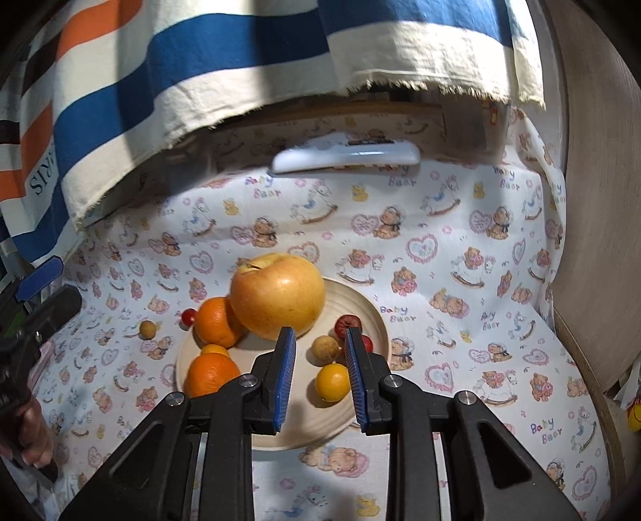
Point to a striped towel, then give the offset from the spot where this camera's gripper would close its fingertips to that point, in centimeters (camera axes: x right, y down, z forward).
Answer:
(200, 80), offset (-9.4, -18.3, 0.1)

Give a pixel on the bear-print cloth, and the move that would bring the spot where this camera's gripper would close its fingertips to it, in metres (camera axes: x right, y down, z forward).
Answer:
(461, 281), offset (0.153, -0.025, 0.109)

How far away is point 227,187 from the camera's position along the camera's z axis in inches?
9.04

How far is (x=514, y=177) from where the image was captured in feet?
0.628

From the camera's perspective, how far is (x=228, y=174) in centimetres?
26.6

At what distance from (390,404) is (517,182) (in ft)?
0.877

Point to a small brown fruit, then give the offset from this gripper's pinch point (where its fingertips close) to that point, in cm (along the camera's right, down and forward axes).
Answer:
[325, 350], offset (0.3, 2.9, 6.5)

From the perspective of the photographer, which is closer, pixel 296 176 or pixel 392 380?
pixel 392 380

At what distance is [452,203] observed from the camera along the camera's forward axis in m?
0.221

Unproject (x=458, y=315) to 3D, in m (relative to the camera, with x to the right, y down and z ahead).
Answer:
(0.156, 0.051, 0.246)

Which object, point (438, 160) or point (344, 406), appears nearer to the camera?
point (344, 406)

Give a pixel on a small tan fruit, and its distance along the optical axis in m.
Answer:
(147, 329), 0.242 m

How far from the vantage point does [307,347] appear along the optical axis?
21.8cm

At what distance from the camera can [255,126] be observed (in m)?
0.304

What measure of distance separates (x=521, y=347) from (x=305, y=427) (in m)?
0.244

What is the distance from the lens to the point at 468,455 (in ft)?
0.143

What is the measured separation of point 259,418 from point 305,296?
13.9 cm

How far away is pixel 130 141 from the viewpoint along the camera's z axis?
168 millimetres

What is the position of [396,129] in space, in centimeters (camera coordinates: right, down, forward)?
(10.2, -18.9, 28.1)

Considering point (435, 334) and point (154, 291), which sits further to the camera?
point (154, 291)

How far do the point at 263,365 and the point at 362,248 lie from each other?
19.0 centimetres

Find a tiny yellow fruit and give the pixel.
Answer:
[214, 350]

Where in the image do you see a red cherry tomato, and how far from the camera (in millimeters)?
[188,317], 254 millimeters
